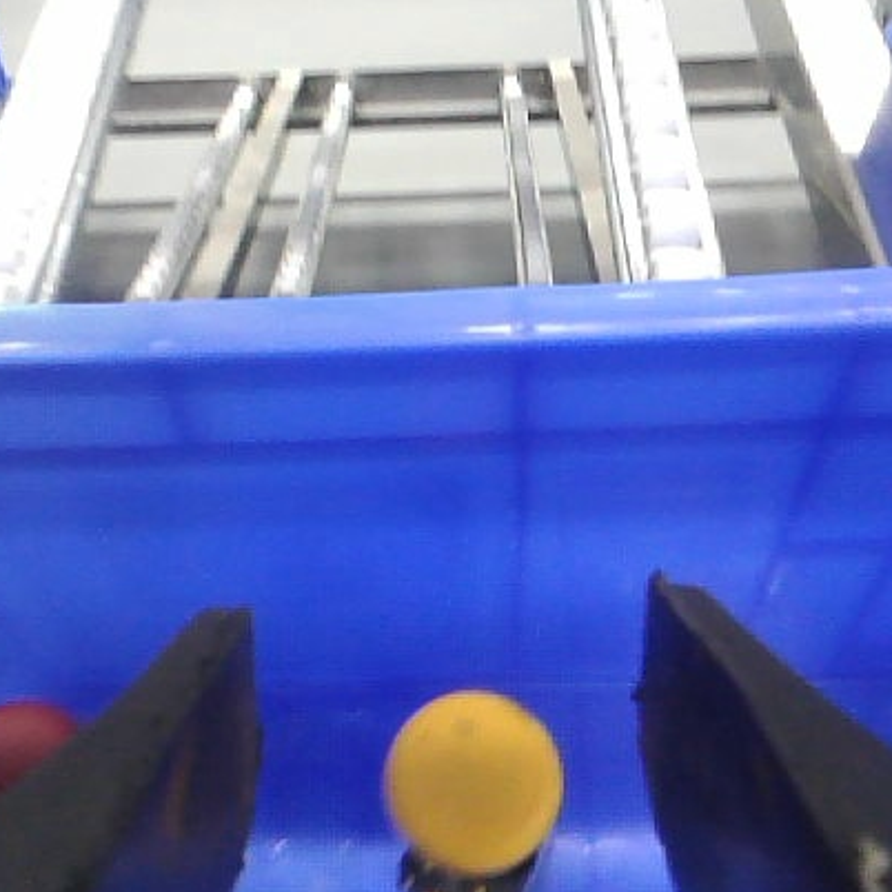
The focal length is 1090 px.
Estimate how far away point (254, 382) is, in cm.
21.6
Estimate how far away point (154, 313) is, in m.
0.215
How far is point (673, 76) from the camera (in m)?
0.551
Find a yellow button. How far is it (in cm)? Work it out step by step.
Position in the image: (473, 782)
Edges: (411, 718), (538, 845)
Apparent span = sqrt((538 - 411)^2 + (845 - 718)^2) = 180 px
True span: about 3.8 cm
Depth = focal length * true span / apparent span = 1090 * 3.8 / 180 = 23.0 cm
